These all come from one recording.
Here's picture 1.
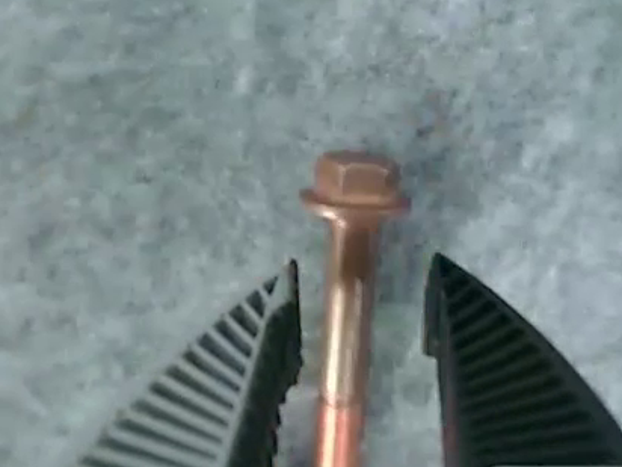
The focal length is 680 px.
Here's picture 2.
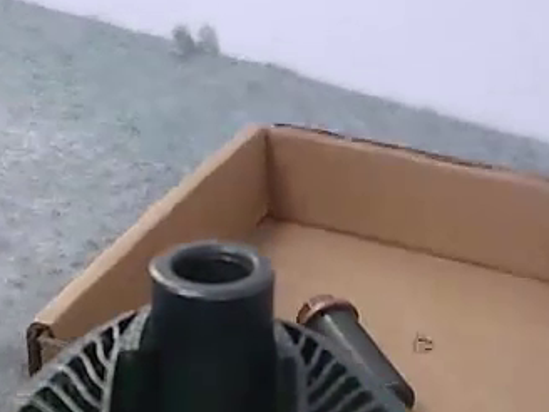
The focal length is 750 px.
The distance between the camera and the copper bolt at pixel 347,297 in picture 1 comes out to 136 mm.
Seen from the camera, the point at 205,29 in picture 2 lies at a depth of 548 mm.
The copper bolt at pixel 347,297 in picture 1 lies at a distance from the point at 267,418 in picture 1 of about 37 mm.
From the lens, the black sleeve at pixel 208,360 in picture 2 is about 111 mm away.
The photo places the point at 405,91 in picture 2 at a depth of 498 mm.
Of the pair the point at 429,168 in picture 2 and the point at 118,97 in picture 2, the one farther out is the point at 118,97 in picture 2.
